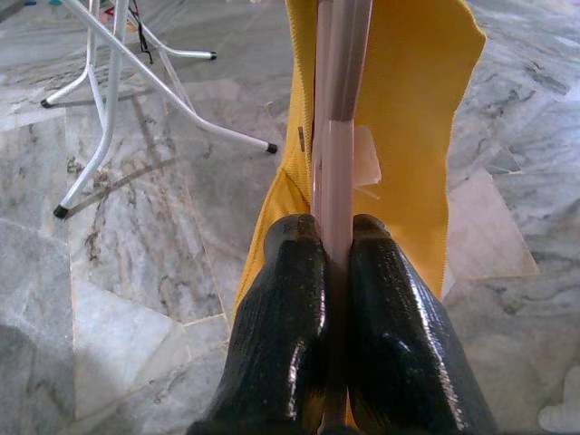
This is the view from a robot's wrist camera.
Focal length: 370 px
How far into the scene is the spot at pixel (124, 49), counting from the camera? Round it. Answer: 0.74 m.
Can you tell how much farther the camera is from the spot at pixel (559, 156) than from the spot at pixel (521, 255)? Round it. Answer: 0.19 m.
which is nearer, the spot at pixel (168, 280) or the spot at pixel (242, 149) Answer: The spot at pixel (168, 280).
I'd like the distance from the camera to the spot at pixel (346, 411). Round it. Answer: 0.07 m.
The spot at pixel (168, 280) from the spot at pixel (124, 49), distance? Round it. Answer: 0.49 m.
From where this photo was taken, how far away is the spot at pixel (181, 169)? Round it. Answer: 1.01 m.
